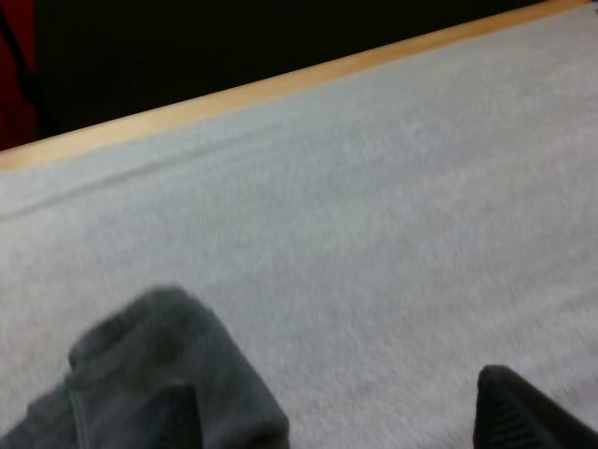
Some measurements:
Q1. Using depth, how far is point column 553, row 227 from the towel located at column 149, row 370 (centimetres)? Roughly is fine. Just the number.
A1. 32

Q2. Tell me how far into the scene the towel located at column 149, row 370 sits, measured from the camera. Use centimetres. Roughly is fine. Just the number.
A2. 38

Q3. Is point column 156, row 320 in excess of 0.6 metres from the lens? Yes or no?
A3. No

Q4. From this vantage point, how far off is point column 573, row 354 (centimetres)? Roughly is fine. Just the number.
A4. 37

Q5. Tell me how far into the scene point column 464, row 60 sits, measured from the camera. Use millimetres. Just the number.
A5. 667

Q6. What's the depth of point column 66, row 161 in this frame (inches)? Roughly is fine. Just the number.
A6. 23

